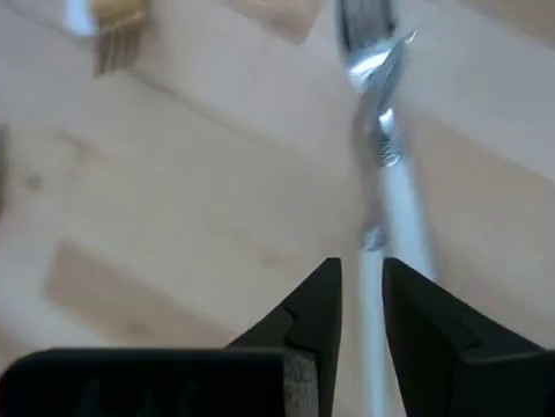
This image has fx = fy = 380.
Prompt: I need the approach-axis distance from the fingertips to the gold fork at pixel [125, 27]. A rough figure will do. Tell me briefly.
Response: The gold fork at pixel [125, 27] is 9cm ahead.

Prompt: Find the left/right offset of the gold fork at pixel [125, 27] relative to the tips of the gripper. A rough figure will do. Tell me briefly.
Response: Estimate: 10cm to the left.

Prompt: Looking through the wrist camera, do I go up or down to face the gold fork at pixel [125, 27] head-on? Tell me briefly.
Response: In the picture, up.

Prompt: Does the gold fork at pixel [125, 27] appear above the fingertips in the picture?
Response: Yes.

